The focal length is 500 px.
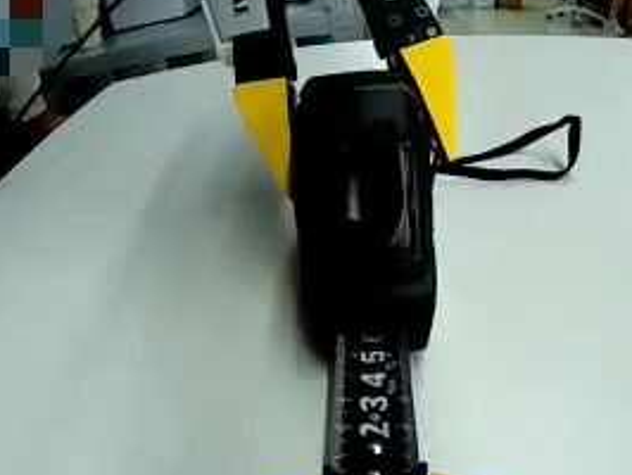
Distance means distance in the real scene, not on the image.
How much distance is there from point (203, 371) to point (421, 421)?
0.08 metres

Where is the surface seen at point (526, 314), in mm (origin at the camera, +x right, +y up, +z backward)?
(81, -30, -181)

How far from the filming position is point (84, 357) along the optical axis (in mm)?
196

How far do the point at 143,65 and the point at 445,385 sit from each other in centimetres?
116.6

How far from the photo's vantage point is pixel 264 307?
20.8cm

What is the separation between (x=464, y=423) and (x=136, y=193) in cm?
25.2

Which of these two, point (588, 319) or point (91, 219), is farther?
point (91, 219)

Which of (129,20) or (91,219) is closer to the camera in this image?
(91,219)

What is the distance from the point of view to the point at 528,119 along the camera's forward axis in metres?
0.34

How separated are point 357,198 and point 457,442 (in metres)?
0.08

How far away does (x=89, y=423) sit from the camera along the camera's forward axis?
6.54 inches

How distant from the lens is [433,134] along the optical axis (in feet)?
0.60

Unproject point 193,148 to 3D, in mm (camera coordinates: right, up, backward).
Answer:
(-93, 66, -365)

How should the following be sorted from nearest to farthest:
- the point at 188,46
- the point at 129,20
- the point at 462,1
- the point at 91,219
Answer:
the point at 91,219 → the point at 188,46 → the point at 129,20 → the point at 462,1

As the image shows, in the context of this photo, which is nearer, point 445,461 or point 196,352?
point 445,461

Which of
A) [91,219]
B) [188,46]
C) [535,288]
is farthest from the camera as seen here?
[188,46]

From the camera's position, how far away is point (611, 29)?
3423 mm

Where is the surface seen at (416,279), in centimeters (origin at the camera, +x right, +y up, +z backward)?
(3.0, -1.3, -14.9)

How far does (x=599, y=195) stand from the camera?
242mm

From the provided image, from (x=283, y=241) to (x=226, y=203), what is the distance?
0.189 ft

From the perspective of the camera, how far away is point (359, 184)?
0.476 feet

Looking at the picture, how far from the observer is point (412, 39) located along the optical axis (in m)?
0.18

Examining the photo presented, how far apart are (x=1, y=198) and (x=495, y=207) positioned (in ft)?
1.22
